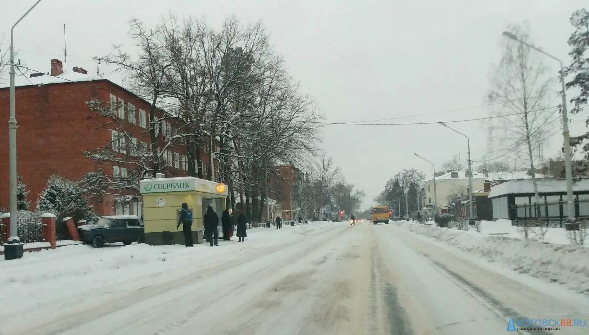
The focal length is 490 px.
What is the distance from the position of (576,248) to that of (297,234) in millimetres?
27895

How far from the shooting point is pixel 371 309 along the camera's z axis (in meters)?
7.29

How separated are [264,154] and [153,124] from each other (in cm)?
790

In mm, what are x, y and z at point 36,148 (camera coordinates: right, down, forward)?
(-23533, -1762, 45094)

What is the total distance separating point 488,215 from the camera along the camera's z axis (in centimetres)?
5447

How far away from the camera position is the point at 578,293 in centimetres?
821

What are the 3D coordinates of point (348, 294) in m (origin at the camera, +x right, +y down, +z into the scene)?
(0.95, 2.23, 8.73)

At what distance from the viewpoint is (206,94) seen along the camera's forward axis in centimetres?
3328

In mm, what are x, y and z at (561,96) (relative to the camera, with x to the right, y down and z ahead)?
(13602, -3613, 25172)

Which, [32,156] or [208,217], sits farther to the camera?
[32,156]

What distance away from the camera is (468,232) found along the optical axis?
23.2 meters

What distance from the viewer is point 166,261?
1551 cm

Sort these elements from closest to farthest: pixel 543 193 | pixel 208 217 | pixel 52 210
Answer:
pixel 208 217, pixel 52 210, pixel 543 193

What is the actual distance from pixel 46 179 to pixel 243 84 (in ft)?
71.9

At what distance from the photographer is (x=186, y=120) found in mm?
33188

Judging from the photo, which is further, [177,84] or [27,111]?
[27,111]

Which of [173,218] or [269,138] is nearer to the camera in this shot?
[173,218]

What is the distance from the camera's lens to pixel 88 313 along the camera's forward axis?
7531 mm

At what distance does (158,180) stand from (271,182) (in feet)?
90.8

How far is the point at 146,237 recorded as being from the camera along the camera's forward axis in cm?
2373

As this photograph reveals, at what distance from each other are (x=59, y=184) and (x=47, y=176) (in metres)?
15.6

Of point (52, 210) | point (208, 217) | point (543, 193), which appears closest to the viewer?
point (208, 217)

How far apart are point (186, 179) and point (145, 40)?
1334 cm
